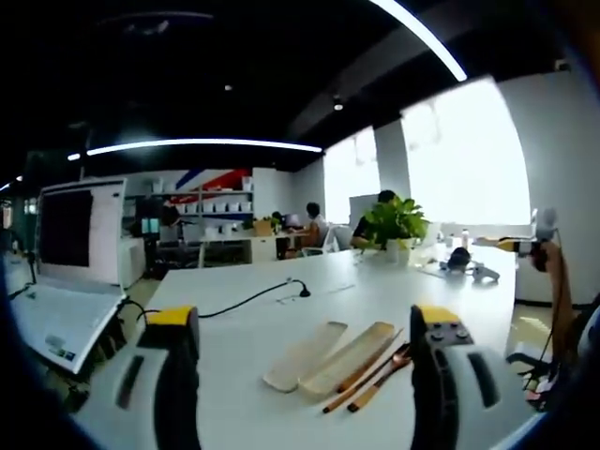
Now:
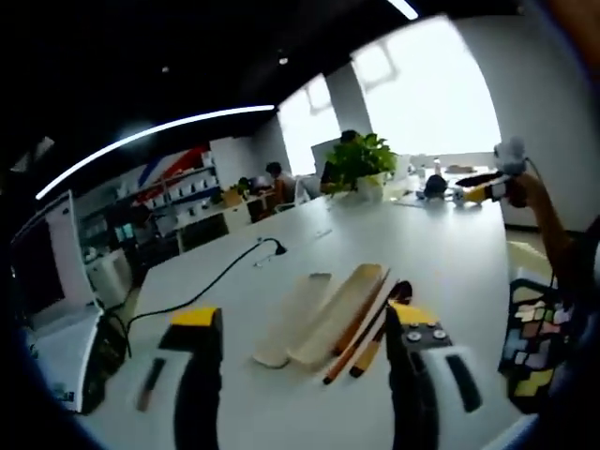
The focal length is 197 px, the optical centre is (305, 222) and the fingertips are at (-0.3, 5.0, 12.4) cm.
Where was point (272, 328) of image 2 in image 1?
[286, 359]
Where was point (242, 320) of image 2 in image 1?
[258, 346]
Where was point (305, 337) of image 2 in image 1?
[315, 371]
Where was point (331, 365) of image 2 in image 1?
[333, 399]
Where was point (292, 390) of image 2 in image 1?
[293, 413]
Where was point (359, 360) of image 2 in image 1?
[358, 399]
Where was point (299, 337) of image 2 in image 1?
[310, 371]
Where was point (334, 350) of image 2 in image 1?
[338, 388]
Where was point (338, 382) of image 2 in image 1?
[336, 413]
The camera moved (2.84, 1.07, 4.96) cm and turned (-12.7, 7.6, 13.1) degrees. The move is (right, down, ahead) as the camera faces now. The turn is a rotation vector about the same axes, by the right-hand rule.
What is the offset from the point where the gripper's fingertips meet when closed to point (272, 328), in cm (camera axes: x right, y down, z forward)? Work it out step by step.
In image 1: (286, 359)
Lens distortion: too large to triangulate
Estimated depth ≈ 29.2 cm
Right of the camera ≈ -5.6 cm
Down from the camera ≈ 17.9 cm
From the fingertips = (right, down, depth) − fingertips = (-5.6, 17.9, 29.2) − (-0.3, 5.0, 12.4) = (-5.3, 12.9, 16.8) cm
Would the fingertips close on that exact spot? no
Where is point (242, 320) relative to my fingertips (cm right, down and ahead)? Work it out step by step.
In image 1: (258, 346)
Lens distortion: too large to triangulate
Estimated depth ≈ 32.5 cm
Right of the camera ≈ -12.0 cm
Down from the camera ≈ 18.5 cm
From the fingertips = (right, down, depth) − fingertips = (-12.0, 18.5, 32.5) − (-0.3, 5.0, 12.4) = (-11.7, 13.5, 20.1) cm
Would the fingertips close on that exact spot? no
